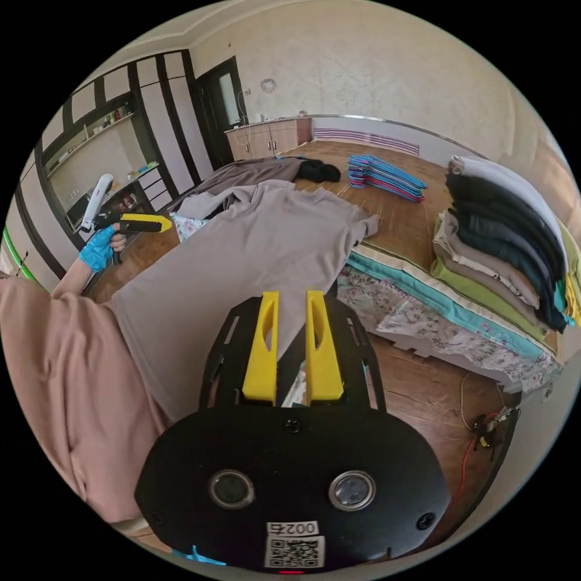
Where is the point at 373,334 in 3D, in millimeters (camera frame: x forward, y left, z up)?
(878, -455, -248)

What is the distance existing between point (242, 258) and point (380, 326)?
538 millimetres

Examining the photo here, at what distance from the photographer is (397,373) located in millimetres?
743

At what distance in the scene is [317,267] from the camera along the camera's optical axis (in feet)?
1.16

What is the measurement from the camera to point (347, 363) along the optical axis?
69 millimetres

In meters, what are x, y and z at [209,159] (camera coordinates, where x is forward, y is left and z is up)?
(2.664, 1.776, 2.782)

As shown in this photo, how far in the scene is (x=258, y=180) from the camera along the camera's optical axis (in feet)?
2.56

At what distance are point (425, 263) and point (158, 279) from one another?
69.9cm

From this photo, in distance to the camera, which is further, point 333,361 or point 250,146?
point 250,146

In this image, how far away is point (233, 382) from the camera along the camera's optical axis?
0.201 ft

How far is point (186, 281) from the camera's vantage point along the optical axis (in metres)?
0.31

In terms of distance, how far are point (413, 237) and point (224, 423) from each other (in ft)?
2.08

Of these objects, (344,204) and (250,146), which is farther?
(250,146)

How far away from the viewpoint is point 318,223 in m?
0.46

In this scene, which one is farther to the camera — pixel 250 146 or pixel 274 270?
pixel 250 146

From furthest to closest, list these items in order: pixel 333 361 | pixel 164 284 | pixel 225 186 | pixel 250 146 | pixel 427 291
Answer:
pixel 250 146, pixel 225 186, pixel 427 291, pixel 164 284, pixel 333 361

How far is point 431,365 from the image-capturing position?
72.4 centimetres

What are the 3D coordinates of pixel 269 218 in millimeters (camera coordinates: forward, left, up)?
(482, 71, 219)

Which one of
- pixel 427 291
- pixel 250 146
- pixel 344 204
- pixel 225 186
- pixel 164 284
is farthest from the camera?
pixel 250 146

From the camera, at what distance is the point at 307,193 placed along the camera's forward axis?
1.781ft

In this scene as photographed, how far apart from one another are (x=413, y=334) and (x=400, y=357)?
342 mm

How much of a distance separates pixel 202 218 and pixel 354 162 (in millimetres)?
740

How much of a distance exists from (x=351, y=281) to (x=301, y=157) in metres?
1.04
